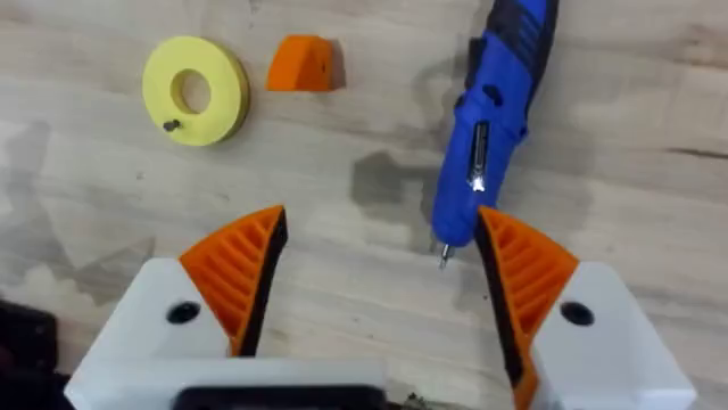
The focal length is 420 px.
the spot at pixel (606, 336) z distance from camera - 10.7 cm.
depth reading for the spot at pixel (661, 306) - 34.9 cm.
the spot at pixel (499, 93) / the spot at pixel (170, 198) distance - 30.7 cm.
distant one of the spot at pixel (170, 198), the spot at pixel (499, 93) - The spot at pixel (170, 198).
